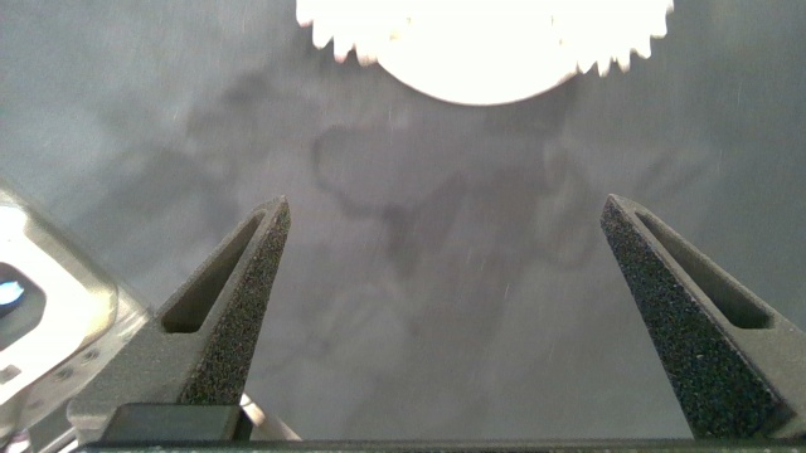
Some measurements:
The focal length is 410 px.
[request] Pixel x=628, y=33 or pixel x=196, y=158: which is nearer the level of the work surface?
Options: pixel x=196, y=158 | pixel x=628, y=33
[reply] pixel x=196, y=158
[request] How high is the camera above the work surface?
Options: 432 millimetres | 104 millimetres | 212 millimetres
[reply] 212 millimetres
